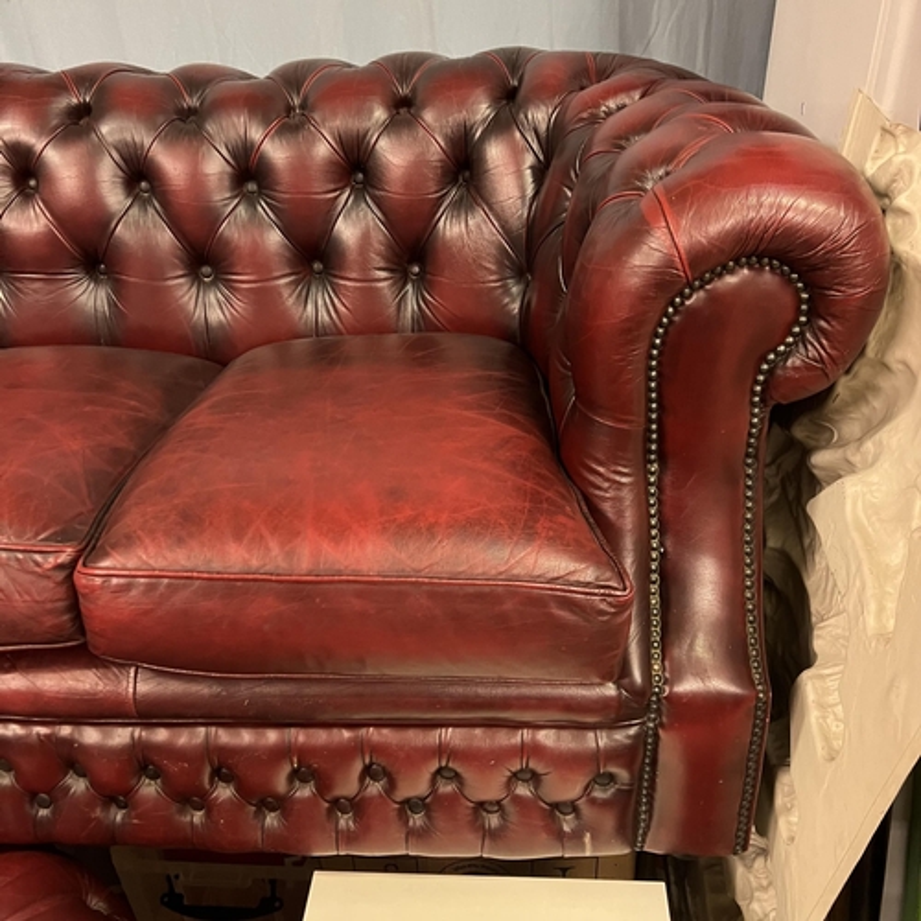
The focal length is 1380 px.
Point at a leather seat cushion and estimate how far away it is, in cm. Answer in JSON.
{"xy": [360, 522], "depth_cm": 140.7}
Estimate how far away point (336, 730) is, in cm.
151.6
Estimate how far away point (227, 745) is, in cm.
152.4
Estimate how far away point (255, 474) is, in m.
1.481
